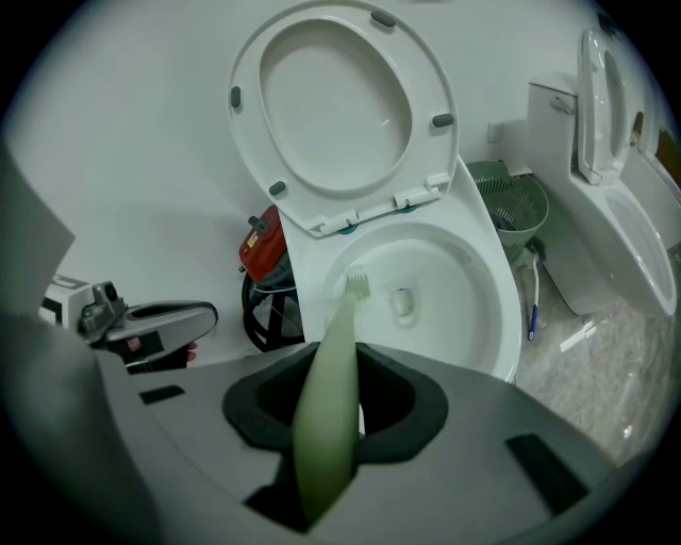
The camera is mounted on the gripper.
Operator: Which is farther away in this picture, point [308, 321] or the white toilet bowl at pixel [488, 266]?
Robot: point [308, 321]
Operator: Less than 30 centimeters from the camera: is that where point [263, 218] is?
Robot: no
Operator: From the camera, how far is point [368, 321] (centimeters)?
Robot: roughly 39.7 centimeters
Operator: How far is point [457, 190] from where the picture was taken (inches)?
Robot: roughly 10.3 inches
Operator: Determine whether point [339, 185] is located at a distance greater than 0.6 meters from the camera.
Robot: no
